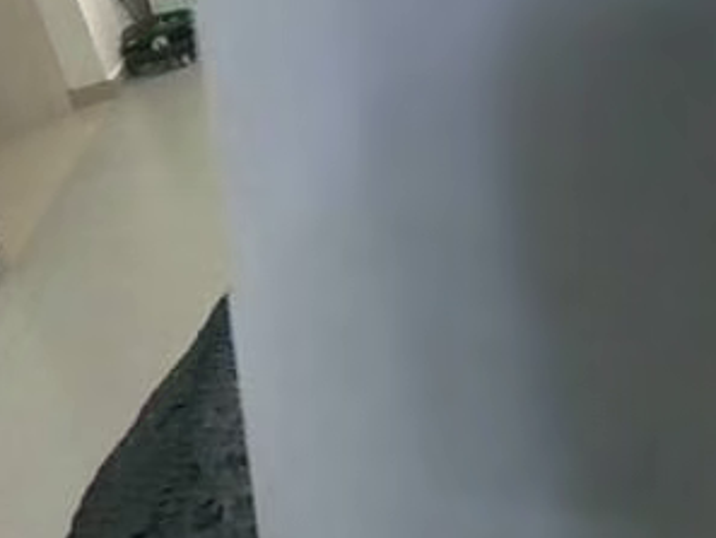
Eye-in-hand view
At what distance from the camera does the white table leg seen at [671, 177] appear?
Around 5.2 cm.

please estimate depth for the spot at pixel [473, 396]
Around 6.0 cm.

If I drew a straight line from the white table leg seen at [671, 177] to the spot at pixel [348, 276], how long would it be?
Around 2.0 cm.

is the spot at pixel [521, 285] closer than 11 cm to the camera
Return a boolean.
True

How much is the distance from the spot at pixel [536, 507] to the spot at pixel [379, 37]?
Around 3.1 cm.

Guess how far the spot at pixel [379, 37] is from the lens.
Around 5.3 cm.

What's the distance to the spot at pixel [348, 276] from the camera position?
Around 6.0 cm.

